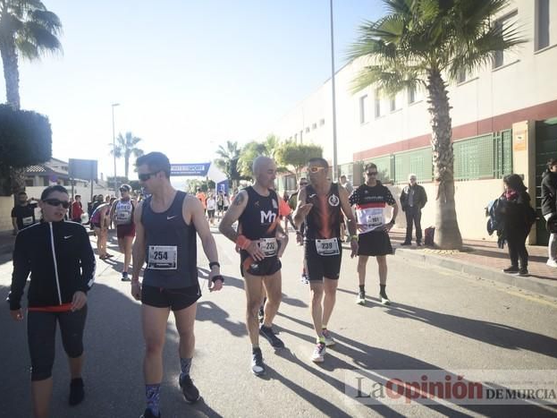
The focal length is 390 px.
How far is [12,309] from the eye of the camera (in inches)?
110

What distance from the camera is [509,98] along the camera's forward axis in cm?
1133

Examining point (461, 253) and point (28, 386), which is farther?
point (461, 253)

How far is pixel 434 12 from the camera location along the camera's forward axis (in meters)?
8.92

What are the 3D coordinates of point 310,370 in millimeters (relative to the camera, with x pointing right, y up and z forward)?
(297, -1499, 3631)

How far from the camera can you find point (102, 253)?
1078 centimetres

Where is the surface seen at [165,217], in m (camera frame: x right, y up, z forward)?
(-0.86, -0.06, 2.94)

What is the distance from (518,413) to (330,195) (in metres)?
2.45

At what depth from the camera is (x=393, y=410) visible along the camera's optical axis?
9.68 feet

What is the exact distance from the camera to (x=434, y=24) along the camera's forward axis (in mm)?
8883

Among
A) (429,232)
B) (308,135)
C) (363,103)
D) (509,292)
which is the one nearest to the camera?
(509,292)

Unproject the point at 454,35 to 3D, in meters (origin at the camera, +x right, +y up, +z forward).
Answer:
(4.02, 3.96, 9.02)

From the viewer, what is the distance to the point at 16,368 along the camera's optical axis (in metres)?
3.79

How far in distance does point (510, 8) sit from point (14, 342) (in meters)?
13.8

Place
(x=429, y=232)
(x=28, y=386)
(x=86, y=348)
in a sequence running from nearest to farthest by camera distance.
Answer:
1. (x=28, y=386)
2. (x=86, y=348)
3. (x=429, y=232)

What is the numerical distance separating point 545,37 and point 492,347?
32.0 ft

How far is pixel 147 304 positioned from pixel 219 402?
981 millimetres

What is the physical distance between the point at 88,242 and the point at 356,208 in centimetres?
393

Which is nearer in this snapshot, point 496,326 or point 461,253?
point 496,326

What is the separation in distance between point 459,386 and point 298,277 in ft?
15.3

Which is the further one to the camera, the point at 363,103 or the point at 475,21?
the point at 363,103

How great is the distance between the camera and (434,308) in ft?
18.1

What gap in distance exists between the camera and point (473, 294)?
6.28 metres
